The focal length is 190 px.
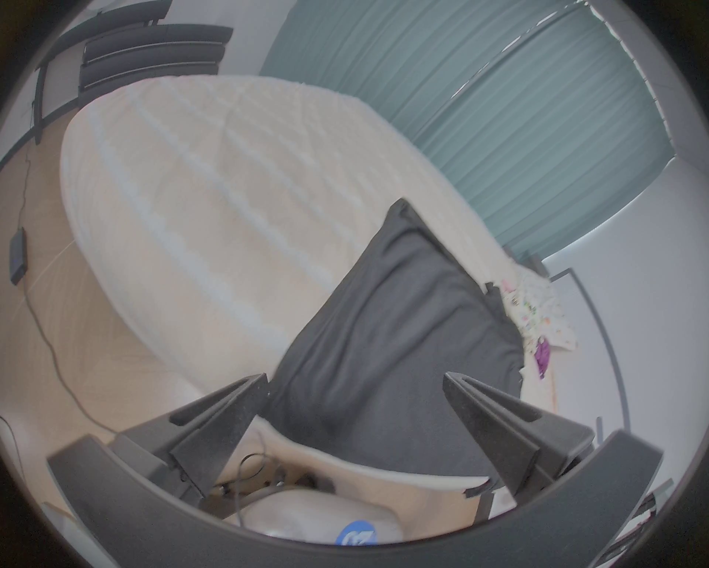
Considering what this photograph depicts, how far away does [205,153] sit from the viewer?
15.7 cm

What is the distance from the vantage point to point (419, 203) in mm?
454

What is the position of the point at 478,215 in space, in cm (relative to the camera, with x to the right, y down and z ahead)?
(110.2, -60.3, 145.4)

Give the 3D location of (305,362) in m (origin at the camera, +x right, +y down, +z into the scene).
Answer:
(-0.036, 0.060, 0.138)

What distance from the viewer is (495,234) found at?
149.7cm

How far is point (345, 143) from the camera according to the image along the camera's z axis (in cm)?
38.0

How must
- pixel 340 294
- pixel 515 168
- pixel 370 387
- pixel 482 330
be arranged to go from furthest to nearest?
pixel 515 168 > pixel 482 330 > pixel 340 294 > pixel 370 387

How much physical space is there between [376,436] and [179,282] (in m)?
0.201

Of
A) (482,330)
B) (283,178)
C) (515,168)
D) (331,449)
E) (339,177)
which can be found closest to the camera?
(331,449)

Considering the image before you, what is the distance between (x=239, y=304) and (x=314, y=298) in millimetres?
65

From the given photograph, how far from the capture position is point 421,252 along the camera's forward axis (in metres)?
0.321

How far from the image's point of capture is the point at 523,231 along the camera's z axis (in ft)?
4.453

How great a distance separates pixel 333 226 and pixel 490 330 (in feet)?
1.368

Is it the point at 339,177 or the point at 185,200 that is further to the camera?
the point at 339,177

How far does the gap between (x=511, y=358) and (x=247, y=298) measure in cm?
59.9

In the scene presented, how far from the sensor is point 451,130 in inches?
43.62

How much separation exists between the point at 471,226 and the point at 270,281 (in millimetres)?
914

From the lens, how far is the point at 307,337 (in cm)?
15.0

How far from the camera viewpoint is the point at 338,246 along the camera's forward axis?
220mm

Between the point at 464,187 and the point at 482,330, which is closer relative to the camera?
the point at 482,330

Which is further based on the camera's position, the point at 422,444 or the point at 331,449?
the point at 422,444

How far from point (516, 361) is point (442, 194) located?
66.2 centimetres

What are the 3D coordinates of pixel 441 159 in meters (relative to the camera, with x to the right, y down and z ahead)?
(0.700, -0.992, 1.286)
